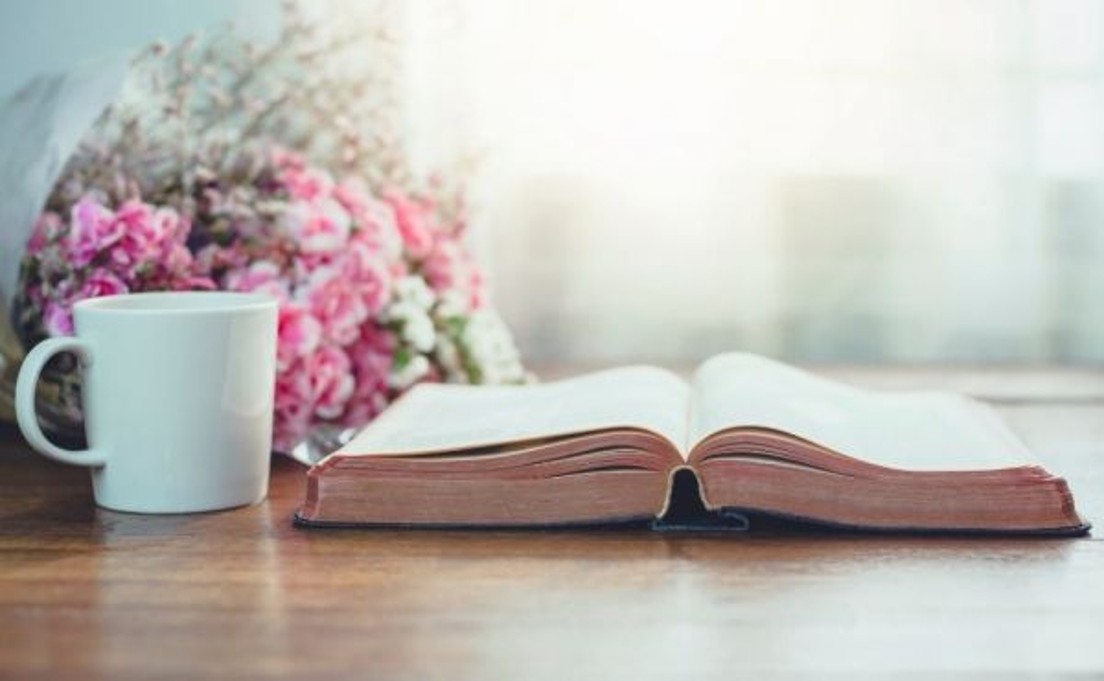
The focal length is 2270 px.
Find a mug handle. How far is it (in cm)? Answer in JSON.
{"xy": [28, 400], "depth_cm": 94.4}
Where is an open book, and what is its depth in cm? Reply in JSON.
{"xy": [689, 442], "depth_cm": 95.4}
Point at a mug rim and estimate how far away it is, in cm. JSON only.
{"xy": [177, 302], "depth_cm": 101.4}
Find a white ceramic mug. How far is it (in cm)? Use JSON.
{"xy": [168, 398], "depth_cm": 94.1}
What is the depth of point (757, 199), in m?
1.396
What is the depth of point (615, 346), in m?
1.421
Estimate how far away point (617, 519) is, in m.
0.928
